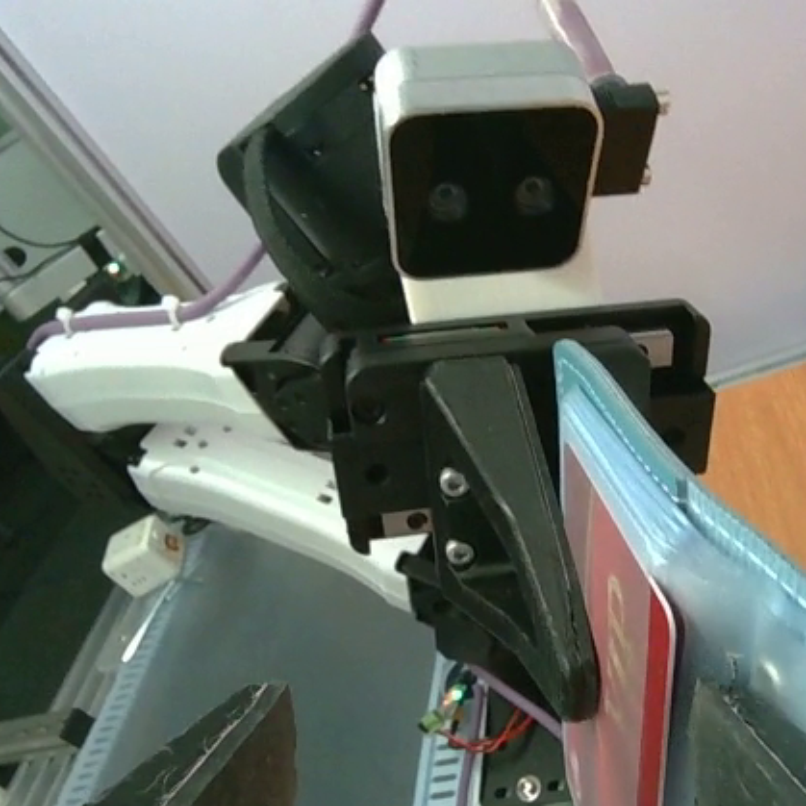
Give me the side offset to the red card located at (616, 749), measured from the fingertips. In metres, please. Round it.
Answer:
Right: 0.02 m
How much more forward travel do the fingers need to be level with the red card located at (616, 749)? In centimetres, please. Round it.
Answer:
~2 cm
